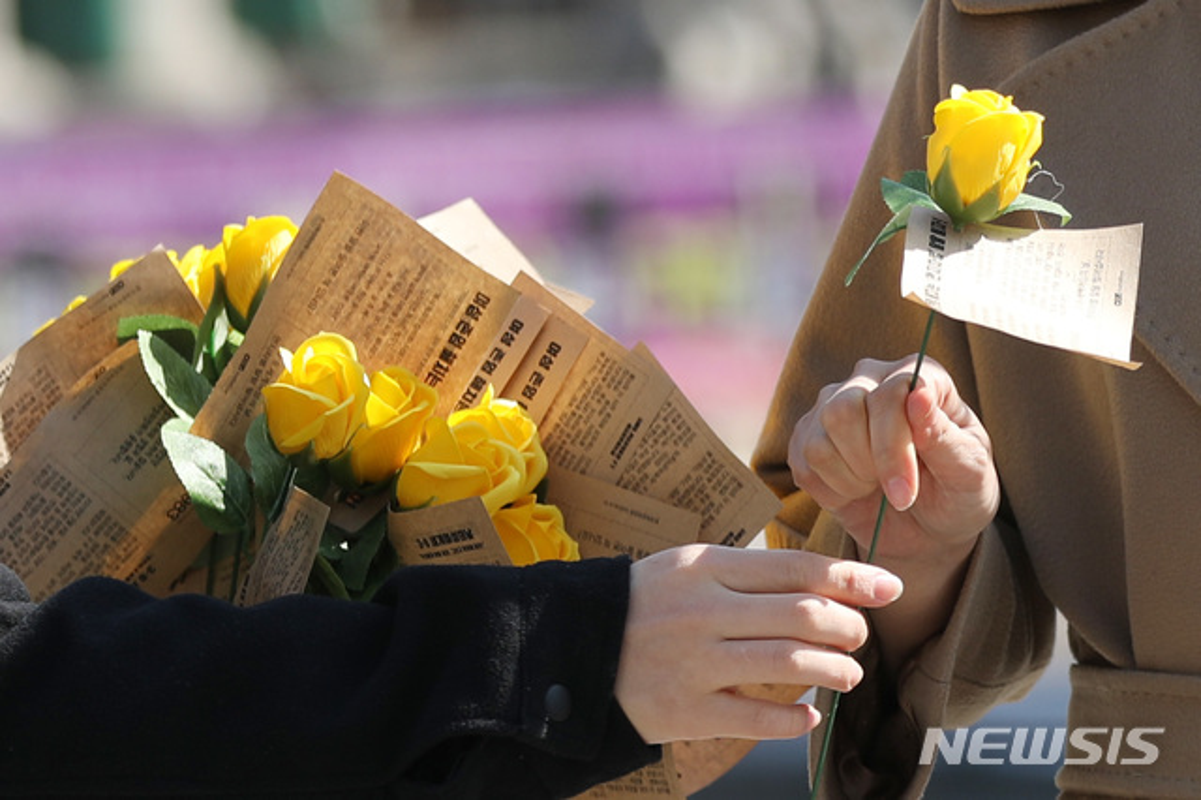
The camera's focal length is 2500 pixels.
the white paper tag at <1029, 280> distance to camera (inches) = 40.5
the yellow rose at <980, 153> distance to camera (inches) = 40.1
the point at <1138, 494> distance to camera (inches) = 48.0
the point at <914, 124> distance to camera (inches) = 51.3
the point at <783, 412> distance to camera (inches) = 54.6
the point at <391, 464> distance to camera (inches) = 45.0
